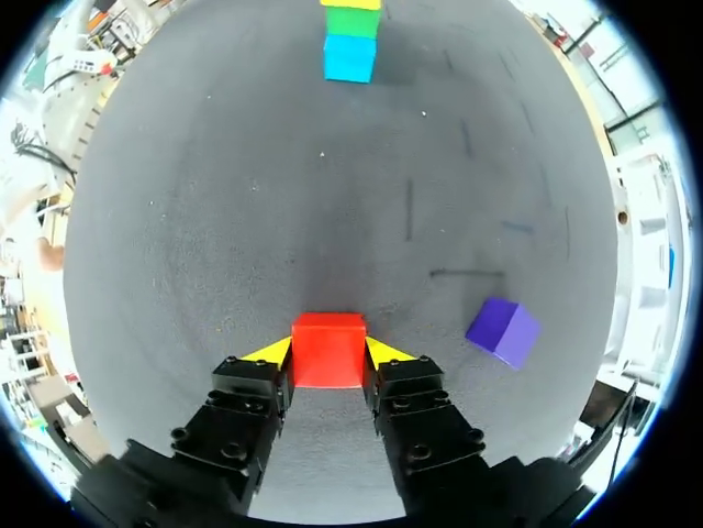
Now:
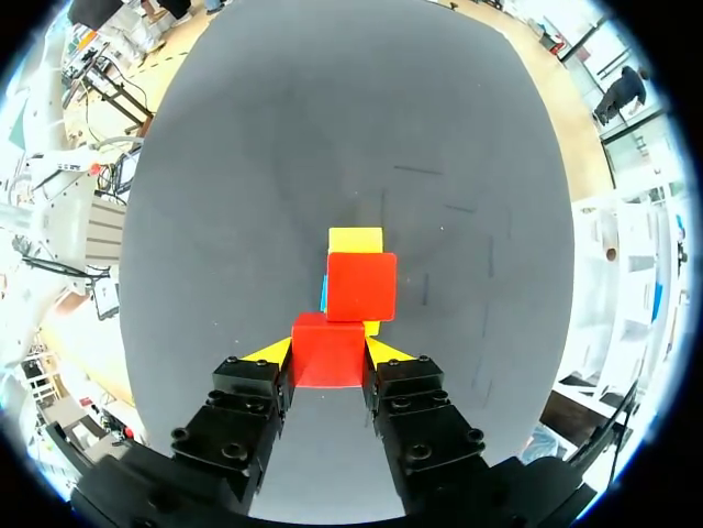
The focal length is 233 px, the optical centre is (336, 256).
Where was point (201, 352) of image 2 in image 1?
[157, 130]
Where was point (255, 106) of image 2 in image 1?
out of view
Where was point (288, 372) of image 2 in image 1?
on the gripper
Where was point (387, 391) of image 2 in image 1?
on the gripper
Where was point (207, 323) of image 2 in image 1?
[180, 94]
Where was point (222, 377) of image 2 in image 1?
on the gripper
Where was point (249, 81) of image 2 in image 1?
out of view
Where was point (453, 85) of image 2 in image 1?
out of view
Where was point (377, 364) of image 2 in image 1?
on the gripper
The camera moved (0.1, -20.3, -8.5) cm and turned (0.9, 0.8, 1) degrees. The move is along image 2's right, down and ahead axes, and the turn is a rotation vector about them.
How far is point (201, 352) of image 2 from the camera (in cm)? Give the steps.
In image 1: (157, 130)
Lens distortion: too large to triangulate
Estimated depth ≈ 20.9 cm
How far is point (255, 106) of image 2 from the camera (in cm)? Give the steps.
In image 1: out of view, so can't triangulate
Estimated depth ≈ 22.2 cm
